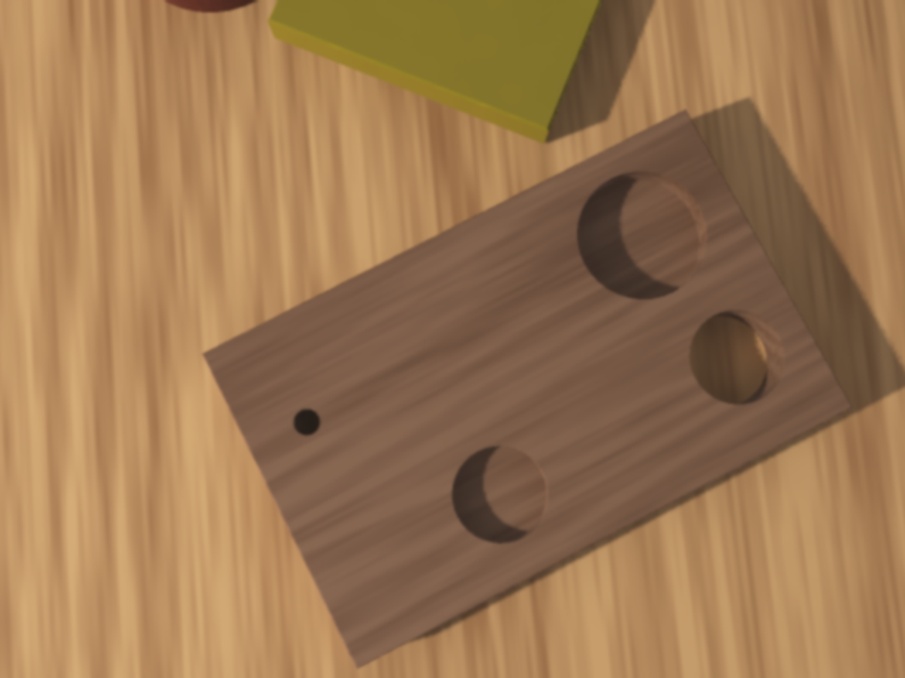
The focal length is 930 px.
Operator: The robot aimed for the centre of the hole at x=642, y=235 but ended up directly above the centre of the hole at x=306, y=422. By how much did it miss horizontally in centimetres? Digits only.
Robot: 11.8
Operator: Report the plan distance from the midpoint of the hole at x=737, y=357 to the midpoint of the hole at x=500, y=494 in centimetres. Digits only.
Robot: 8.3
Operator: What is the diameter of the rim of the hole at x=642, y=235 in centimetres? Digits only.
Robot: 4.0
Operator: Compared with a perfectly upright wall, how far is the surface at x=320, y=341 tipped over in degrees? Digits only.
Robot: 90
